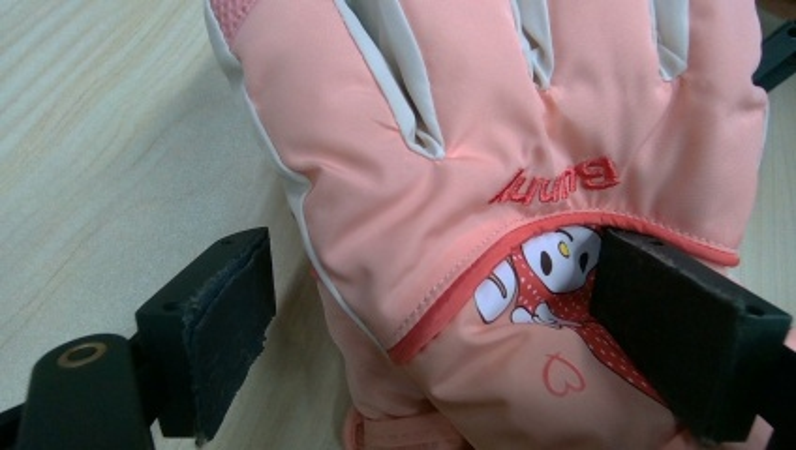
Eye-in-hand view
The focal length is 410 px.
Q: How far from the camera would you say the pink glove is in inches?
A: 3.4 inches
